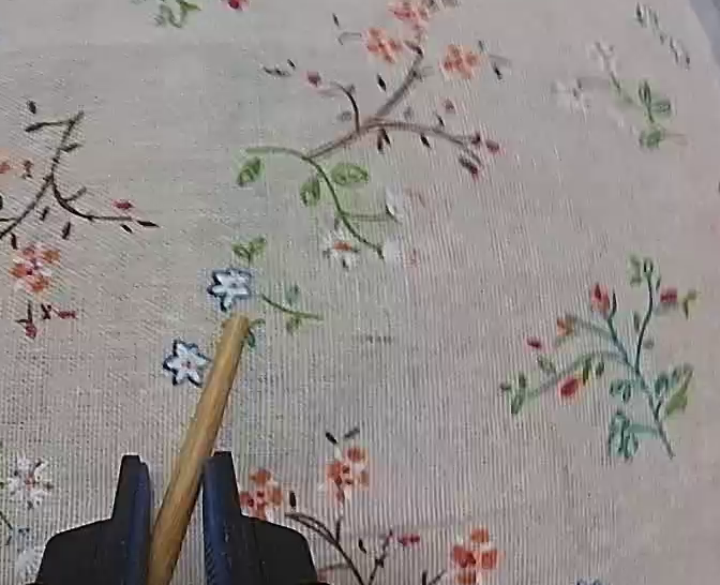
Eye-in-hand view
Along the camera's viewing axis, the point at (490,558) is 0.13 meters out.
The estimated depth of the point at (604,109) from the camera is 0.16 meters.
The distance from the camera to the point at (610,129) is 0.16 meters.
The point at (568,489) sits 0.13 meters from the camera.
